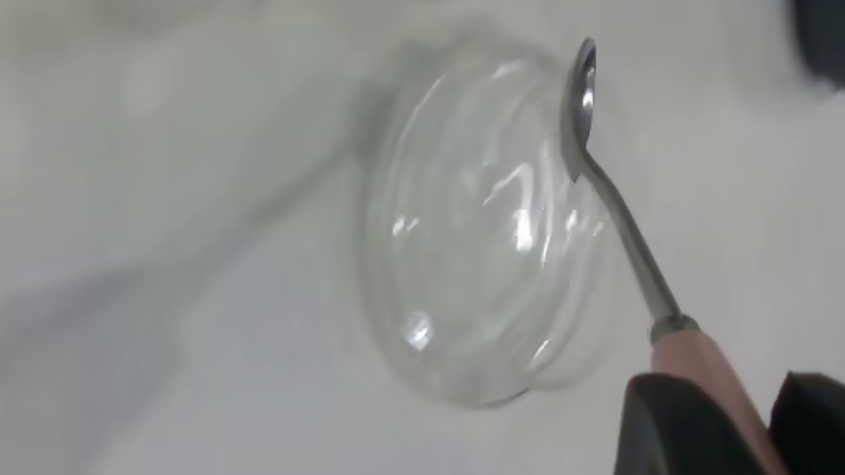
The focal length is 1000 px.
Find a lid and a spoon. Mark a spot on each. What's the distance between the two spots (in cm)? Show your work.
Lid: at (485, 259), depth ≈ 25.8 cm
Spoon: at (580, 126), depth ≈ 28.5 cm
Difference across the image ≈ 4.8 cm
Depth difference = 28.5 - 25.8 = 2.7 cm
Distance = √(difference across the image² + depth difference²) = √(4.8² + 2.7²) = 5.5 cm
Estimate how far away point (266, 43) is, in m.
0.20
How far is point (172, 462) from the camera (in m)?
0.19
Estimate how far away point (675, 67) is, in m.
0.32
